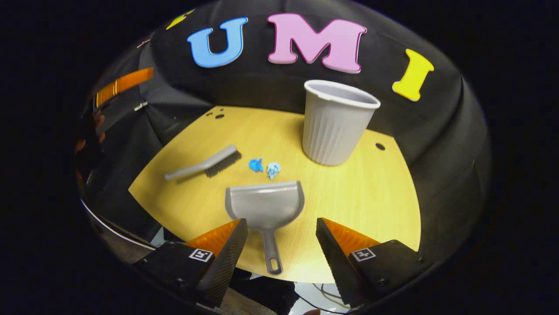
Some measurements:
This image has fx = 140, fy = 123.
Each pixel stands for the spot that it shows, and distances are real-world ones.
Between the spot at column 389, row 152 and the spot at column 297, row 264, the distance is 25 inches.
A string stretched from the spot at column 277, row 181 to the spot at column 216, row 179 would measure 8 inches.
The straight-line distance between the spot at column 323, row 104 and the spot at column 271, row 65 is 14 inches.
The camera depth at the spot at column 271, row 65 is 17 inches.
